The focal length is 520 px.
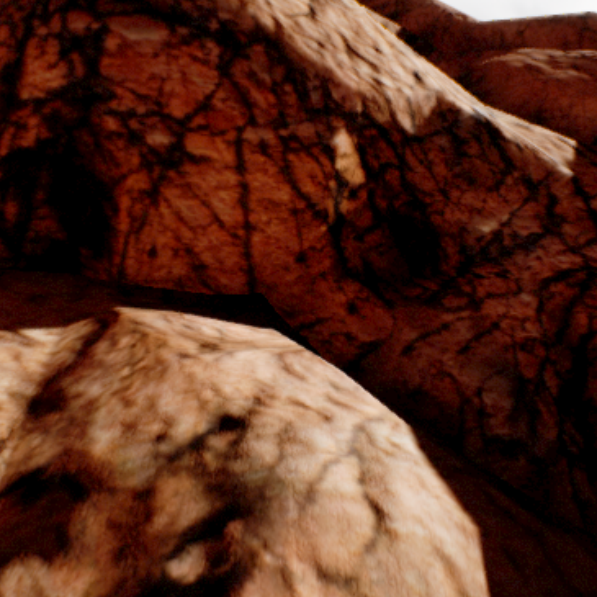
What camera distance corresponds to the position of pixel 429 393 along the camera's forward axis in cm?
803

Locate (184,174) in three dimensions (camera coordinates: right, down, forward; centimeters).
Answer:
(-167, -188, 793)

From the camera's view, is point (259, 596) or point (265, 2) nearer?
point (259, 596)

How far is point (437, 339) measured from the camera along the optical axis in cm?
834

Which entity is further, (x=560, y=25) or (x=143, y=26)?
(x=560, y=25)

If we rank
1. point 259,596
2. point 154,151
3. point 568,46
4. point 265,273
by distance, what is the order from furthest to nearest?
point 568,46
point 265,273
point 154,151
point 259,596

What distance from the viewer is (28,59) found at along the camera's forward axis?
7.97 meters

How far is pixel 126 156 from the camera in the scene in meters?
7.94

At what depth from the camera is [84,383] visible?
5877 millimetres

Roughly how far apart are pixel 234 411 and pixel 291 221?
3763mm

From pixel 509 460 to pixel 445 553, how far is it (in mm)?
3819

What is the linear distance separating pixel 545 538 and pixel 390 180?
5.88m

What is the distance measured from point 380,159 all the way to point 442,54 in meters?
13.5

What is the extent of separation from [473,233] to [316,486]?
19.6 ft

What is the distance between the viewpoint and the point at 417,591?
4.15m

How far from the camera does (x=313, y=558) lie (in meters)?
4.08

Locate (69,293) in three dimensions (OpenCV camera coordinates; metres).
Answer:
(-3.19, -0.11, 7.84)

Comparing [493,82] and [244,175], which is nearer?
[244,175]

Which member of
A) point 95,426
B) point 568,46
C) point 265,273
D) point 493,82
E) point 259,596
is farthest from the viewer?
point 568,46

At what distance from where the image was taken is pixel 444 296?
28.8ft

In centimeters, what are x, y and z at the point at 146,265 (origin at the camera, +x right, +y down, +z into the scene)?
(-227, -53, 828)

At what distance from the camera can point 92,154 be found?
802 centimetres

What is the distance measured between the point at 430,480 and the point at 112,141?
6.39 m
